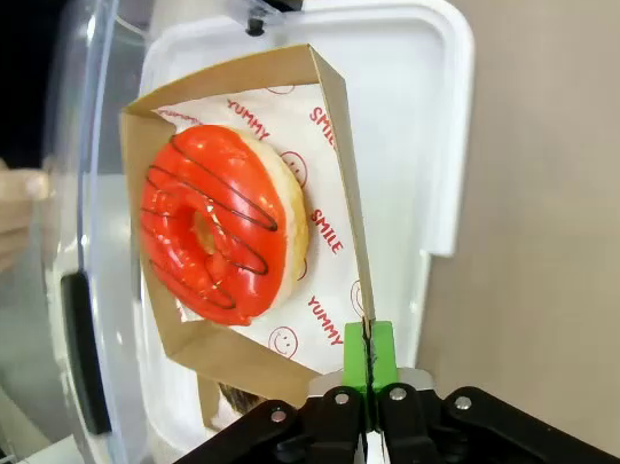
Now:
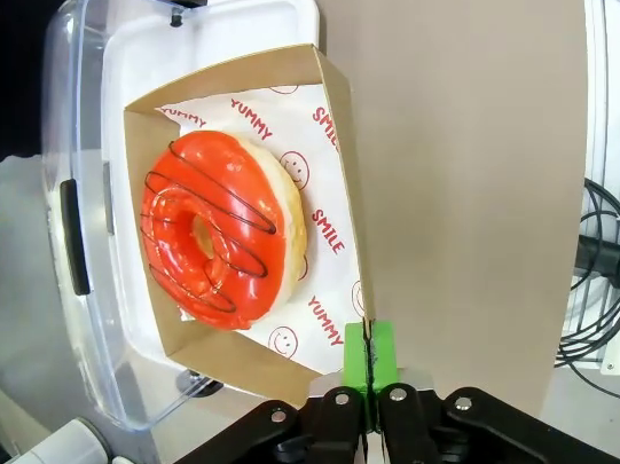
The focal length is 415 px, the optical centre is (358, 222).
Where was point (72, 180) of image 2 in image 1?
[82, 275]
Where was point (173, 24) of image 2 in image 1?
[250, 32]
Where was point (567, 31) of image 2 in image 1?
out of view
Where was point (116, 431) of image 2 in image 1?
hidden
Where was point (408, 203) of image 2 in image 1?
[562, 321]
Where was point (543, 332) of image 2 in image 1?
out of view
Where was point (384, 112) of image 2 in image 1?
[549, 198]
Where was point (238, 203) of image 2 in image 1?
moved
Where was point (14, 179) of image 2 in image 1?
hidden
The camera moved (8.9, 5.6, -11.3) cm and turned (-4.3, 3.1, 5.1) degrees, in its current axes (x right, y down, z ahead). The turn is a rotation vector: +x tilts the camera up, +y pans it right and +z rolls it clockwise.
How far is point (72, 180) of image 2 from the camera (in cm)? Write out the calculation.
In image 1: (82, 275)
Lens distortion: too large to triangulate
Estimated depth ≈ 26.7 cm
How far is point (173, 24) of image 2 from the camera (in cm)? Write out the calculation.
In image 1: (250, 32)
Lens distortion: too large to triangulate
Estimated depth ≈ 37.4 cm
